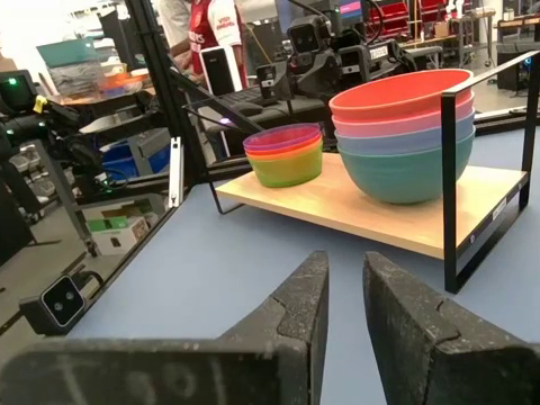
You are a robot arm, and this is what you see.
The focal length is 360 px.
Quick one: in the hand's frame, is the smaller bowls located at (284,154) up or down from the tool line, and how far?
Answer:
Down by 0.058 metres
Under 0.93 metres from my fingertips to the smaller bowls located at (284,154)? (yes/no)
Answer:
Yes
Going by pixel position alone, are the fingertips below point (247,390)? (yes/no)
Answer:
No
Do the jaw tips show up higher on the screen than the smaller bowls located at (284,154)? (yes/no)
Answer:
No
